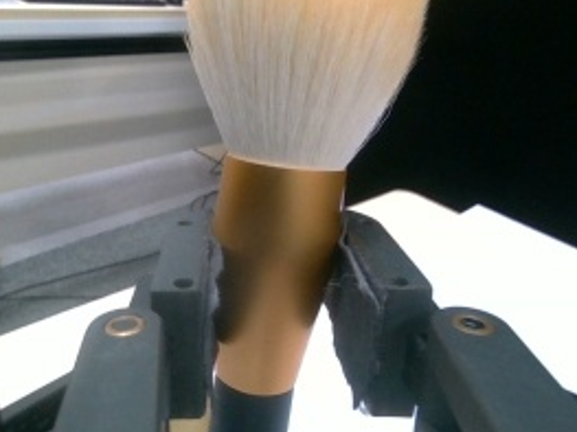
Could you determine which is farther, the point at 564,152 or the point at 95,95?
the point at 95,95

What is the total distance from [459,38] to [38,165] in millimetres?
1146

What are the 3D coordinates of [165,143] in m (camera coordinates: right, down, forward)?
(-0.437, -0.256, 1.645)

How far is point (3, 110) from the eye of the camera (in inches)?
46.18

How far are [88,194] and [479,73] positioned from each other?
1.29 m

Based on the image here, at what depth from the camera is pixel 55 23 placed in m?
1.12

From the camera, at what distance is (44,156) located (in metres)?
1.32

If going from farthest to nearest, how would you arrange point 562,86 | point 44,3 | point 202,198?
point 202,198, point 44,3, point 562,86

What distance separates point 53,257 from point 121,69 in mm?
627

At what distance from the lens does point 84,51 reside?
2.898ft

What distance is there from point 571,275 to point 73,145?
1.30 metres

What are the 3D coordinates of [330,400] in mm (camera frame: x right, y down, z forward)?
(26, 119, 312)

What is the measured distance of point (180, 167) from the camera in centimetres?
195.3

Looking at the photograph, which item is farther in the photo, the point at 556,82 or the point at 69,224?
the point at 69,224

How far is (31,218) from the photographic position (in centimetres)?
147.5

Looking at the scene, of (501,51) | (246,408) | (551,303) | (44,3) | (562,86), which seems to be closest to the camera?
(246,408)

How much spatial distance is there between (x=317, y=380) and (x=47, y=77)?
1226 mm

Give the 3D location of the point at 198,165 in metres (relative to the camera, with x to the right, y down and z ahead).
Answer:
(-0.383, -0.213, 1.979)

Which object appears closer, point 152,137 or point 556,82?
point 556,82

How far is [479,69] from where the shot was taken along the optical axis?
3.509 feet

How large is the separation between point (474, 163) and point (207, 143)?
101.0 centimetres

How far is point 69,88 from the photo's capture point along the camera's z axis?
1287mm

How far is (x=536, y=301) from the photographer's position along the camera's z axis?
45.9 centimetres
